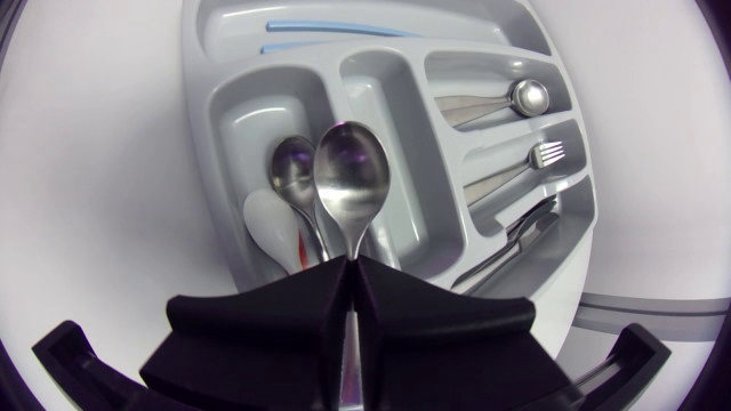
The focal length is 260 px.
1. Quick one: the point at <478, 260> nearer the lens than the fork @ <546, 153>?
Yep.
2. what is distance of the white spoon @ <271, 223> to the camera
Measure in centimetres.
Approximately 13.3 centimetres.
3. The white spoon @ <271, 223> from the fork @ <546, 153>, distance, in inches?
Approximately 11.3 inches.
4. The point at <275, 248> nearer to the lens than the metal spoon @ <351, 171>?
Nope.
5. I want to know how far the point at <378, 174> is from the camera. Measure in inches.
Approximately 4.0 inches.
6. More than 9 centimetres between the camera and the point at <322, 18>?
Yep.
